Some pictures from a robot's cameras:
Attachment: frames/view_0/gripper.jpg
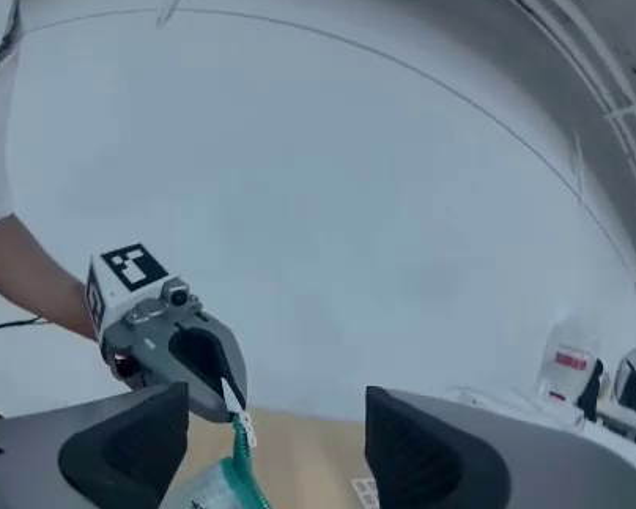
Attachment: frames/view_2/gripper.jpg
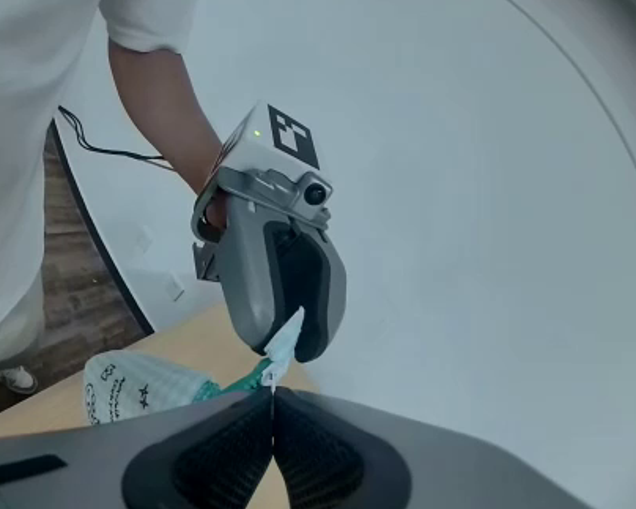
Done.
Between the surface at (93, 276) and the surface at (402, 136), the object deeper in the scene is the surface at (93, 276).
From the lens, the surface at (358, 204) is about 74.1 cm away.
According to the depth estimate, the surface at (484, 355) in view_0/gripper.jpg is 96.8 cm from the camera.
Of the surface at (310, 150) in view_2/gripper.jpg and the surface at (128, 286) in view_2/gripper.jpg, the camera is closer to the surface at (310, 150) in view_2/gripper.jpg.
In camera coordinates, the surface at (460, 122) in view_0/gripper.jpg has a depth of 97.8 cm.
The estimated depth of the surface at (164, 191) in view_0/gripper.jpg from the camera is 66.0 cm.
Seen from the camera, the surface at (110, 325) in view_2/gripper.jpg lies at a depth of 86.3 cm.
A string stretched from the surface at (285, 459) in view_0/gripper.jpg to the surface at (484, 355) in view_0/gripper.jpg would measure 100.6 cm.
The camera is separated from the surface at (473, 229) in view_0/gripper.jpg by 95.7 cm.
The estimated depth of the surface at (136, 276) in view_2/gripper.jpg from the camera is 98.2 cm.
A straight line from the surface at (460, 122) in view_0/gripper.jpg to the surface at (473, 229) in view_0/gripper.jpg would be 49.1 cm long.
